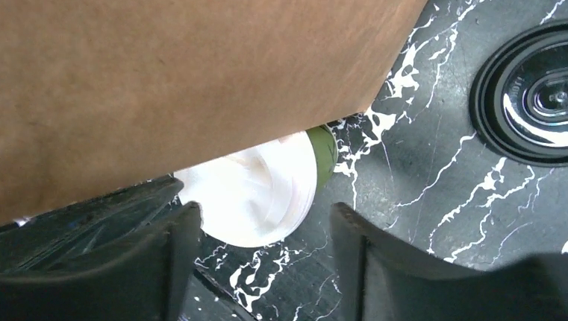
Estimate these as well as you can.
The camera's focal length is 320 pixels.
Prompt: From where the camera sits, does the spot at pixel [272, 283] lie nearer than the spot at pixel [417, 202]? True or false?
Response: false

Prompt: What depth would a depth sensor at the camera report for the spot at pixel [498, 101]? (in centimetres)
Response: 20.1 cm

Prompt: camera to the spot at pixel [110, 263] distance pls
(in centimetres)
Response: 7.5 cm

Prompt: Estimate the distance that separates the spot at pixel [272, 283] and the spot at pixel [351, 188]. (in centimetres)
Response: 13.3 cm

